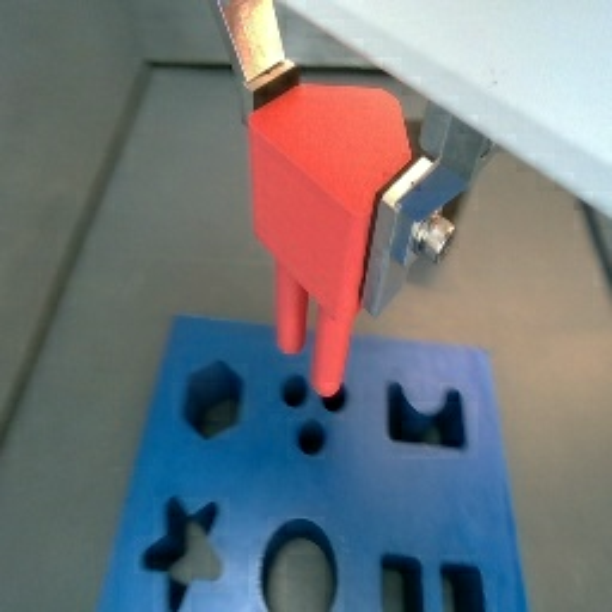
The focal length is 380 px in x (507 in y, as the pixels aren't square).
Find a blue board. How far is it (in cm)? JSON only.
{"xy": [402, 469], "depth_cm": 22.9}
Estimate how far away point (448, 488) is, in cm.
22.4
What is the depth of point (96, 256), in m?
0.37
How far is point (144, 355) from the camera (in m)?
0.32
